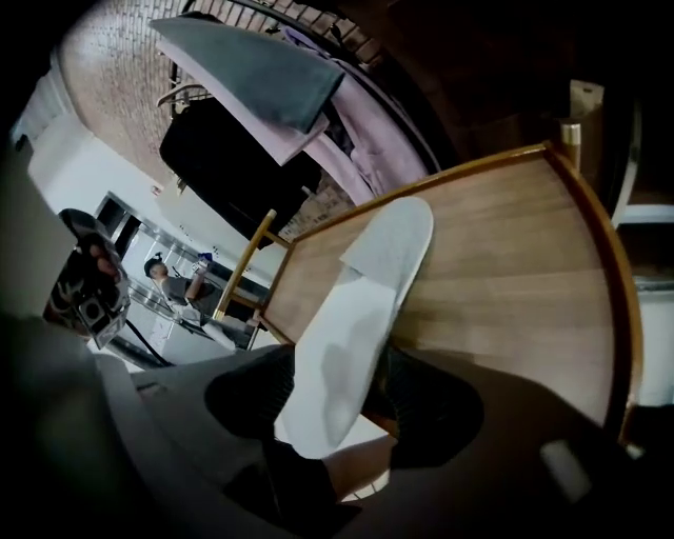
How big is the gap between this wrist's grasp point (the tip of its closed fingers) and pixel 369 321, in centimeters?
4.5

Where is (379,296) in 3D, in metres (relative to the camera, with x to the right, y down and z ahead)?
(0.037, 0.025, 0.141)

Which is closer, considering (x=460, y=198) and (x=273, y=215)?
(x=460, y=198)

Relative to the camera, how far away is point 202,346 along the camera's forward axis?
6.203 ft

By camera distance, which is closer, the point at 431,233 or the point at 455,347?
the point at 455,347

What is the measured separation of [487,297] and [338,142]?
430mm

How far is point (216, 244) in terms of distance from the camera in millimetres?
1375

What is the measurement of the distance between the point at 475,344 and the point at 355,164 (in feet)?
1.400

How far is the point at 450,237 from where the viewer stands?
146 mm

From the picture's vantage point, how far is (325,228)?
39.1 cm

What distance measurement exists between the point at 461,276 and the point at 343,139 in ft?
1.293

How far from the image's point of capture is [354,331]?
0.140m

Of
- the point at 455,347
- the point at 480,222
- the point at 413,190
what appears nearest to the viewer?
the point at 455,347

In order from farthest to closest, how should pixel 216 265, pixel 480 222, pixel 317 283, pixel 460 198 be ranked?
1. pixel 216 265
2. pixel 317 283
3. pixel 460 198
4. pixel 480 222

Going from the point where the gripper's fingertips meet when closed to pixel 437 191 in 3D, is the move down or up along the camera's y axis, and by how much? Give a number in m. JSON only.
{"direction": "up", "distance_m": 0.158}

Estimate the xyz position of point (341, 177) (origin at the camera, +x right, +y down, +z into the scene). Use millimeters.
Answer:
(7, -258, 410)

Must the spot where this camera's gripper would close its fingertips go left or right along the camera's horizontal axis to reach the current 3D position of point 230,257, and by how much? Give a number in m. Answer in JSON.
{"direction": "left", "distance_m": 1.258}

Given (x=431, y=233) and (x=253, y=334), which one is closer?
(x=431, y=233)

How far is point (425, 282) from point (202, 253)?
101.76 inches

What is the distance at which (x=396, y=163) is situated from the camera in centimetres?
27.1

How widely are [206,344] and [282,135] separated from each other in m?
2.978

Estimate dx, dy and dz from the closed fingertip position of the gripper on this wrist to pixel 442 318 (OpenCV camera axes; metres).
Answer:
(0.097, -0.010, 0.015)

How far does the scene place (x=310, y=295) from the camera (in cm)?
31.3

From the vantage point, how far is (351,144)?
1.069 ft

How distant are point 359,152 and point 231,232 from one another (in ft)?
5.093

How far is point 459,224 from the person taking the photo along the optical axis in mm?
142

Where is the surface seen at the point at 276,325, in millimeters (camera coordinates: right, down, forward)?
(-155, 140, 365)
